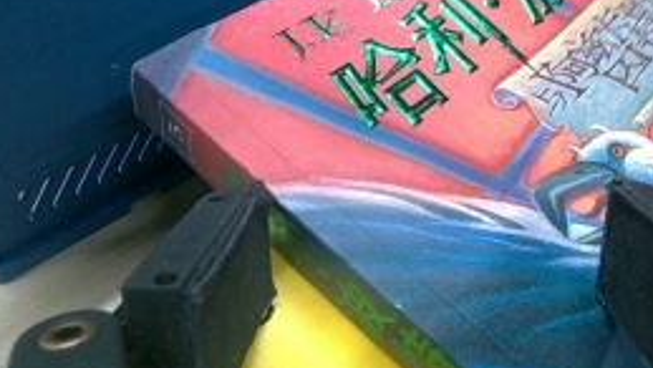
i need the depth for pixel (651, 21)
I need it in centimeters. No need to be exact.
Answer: 15
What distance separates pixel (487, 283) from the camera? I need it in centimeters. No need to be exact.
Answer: 9
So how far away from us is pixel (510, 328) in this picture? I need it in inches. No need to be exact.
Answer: 3
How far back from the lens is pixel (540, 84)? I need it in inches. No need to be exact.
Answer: 5
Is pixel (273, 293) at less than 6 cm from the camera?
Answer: Nope.
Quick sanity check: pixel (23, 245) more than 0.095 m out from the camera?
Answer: Yep.
